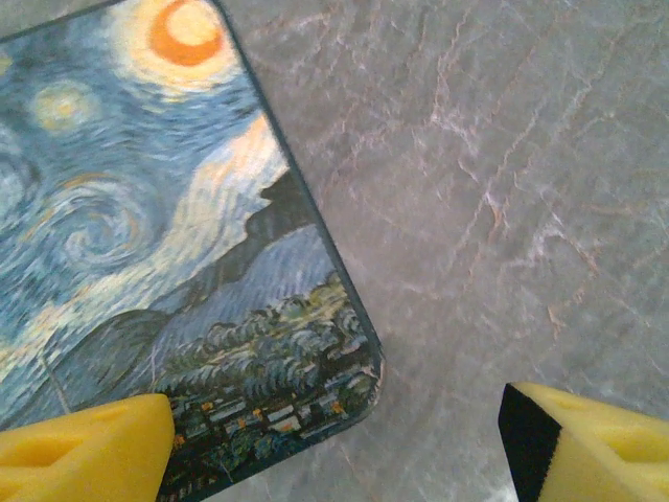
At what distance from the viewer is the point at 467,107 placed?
192 mm

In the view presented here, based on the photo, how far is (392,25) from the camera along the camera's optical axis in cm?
19.7

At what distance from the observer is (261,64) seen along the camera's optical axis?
0.627ft

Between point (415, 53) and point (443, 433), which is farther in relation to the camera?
point (415, 53)

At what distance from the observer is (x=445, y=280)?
0.180 meters

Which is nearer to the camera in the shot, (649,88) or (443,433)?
(443,433)

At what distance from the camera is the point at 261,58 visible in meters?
0.192

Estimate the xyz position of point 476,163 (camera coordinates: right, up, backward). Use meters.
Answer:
(0.067, 0.041, -0.188)

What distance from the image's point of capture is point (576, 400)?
0.080 m

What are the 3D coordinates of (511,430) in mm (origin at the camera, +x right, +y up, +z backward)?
(40, -39, -89)

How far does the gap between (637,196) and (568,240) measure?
41mm

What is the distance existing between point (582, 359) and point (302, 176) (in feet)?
0.479

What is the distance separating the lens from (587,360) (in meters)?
0.177

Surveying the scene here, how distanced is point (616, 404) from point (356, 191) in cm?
14.4

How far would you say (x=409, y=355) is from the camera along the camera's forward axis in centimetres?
17.4

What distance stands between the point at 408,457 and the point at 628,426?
0.114m
